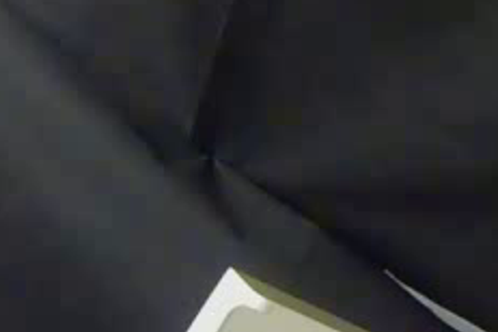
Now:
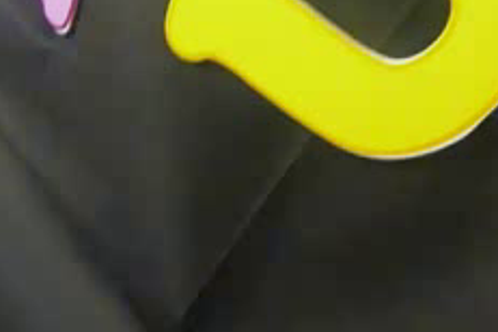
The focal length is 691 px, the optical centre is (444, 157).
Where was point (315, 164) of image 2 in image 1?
out of view
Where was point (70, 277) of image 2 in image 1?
[56, 106]
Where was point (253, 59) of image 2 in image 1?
out of view
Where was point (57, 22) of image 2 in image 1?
out of view
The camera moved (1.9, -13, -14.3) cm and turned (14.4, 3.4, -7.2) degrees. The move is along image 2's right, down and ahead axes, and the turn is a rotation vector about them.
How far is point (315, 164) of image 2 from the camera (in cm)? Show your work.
Same point in image 1: out of view, so can't triangulate
Estimated depth ≈ 68.5 cm
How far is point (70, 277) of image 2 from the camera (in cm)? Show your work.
Same point in image 1: (56, 106)
Lens distortion: too large to triangulate
Estimated depth ≈ 80.7 cm
